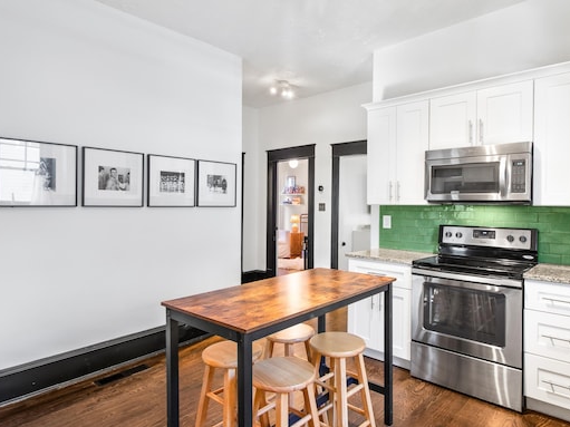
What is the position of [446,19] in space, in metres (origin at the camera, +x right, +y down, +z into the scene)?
(1.42, -1.69, 3.15)

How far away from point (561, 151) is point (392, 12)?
1.72 metres

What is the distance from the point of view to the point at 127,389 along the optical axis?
2771mm

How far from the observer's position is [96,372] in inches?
119

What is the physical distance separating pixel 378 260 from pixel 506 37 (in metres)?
2.14

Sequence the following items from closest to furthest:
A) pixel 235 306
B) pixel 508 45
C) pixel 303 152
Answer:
pixel 235 306 < pixel 508 45 < pixel 303 152

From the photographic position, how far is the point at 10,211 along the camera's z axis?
8.70 feet

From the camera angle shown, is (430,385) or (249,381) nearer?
(249,381)

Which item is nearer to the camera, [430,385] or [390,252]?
[430,385]

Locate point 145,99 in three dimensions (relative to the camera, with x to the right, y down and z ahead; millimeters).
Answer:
(-1234, -1012, 3371)

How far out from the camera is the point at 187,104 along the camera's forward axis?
3680mm

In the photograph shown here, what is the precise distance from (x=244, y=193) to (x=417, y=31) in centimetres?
367

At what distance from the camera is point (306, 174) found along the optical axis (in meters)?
5.71

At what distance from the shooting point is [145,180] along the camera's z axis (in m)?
3.39

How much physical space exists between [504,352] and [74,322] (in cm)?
319

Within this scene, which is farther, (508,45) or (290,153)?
(290,153)

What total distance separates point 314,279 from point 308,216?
319 cm

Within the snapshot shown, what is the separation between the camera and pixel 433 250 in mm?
3393

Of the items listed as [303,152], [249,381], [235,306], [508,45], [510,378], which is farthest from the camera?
[303,152]

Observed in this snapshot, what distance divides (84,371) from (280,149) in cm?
401

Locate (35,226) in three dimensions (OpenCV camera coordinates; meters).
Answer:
(-1.79, 0.10, 2.76)

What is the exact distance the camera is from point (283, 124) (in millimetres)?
5860

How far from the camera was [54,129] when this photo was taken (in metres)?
2.86
